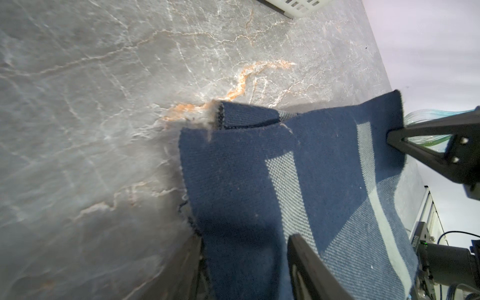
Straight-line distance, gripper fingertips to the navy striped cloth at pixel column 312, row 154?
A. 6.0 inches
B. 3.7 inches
B
